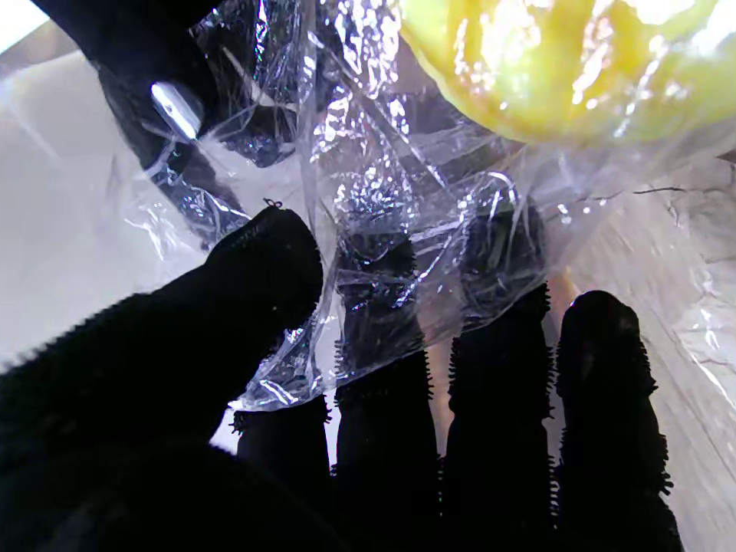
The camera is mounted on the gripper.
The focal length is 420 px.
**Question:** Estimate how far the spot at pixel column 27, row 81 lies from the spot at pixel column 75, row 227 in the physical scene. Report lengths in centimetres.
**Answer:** 47.1 centimetres

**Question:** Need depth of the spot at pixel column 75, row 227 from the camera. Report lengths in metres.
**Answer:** 0.743 metres

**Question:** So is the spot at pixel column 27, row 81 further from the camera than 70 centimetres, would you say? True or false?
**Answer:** True

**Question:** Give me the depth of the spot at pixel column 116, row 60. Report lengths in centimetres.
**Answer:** 11.3 centimetres

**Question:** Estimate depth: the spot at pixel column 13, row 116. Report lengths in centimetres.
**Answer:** 92.7 centimetres

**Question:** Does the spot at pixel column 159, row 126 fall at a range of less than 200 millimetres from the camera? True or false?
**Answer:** True

